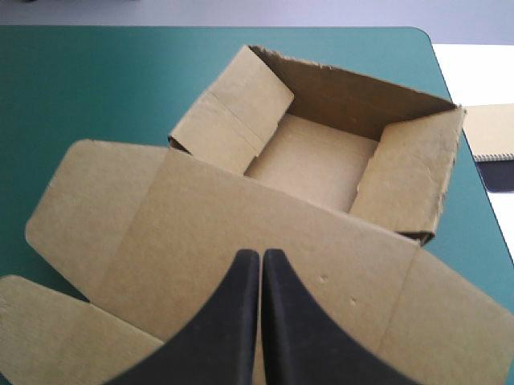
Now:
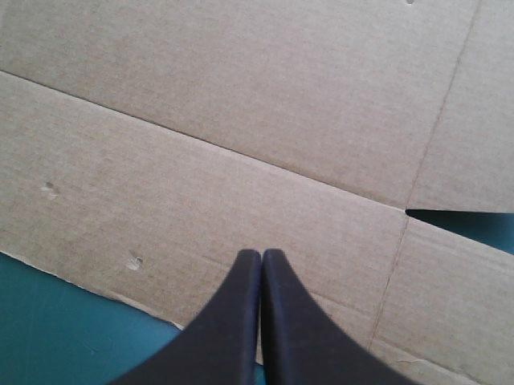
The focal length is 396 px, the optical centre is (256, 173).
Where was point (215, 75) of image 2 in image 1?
hidden
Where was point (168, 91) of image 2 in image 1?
hidden
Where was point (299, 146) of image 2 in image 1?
hidden
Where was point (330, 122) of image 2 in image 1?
hidden
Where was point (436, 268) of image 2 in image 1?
out of view
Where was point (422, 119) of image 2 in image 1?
hidden
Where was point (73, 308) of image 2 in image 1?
out of view
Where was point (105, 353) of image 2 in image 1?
out of view
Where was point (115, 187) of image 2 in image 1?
out of view
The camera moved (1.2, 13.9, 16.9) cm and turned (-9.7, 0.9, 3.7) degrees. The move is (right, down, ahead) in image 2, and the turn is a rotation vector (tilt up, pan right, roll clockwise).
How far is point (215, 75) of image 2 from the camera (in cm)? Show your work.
Match in image 1: hidden, so can't triangulate
Depth by eye ~ 27.5 cm
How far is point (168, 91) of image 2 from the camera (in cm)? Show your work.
Match in image 1: hidden, so can't triangulate
Depth by eye ~ 27.2 cm
